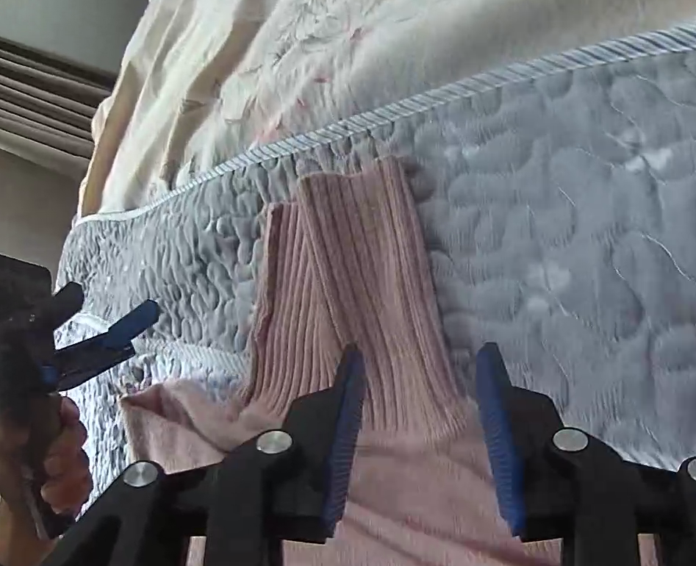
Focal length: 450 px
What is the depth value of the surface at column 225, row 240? Roughly 34.7 cm
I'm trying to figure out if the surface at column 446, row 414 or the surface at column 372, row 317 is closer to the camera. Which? The surface at column 446, row 414
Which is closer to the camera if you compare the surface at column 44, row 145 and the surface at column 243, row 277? The surface at column 243, row 277
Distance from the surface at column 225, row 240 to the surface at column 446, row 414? Roughly 23.4 cm
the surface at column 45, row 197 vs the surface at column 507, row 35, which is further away The surface at column 45, row 197
